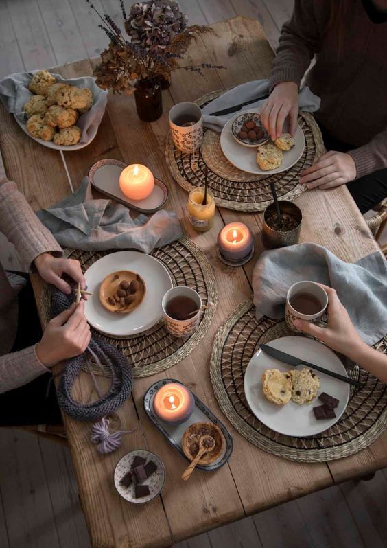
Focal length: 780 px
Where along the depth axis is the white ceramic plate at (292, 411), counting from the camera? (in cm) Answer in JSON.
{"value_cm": 154.4}
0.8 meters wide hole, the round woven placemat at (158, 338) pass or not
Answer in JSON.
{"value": true}
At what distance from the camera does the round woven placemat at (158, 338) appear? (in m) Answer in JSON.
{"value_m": 1.647}
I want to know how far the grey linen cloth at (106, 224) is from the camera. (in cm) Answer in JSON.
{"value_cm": 176.5}
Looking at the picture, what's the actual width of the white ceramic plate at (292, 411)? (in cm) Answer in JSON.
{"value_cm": 20.2}
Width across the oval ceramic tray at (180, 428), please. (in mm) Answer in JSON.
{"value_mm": 104}
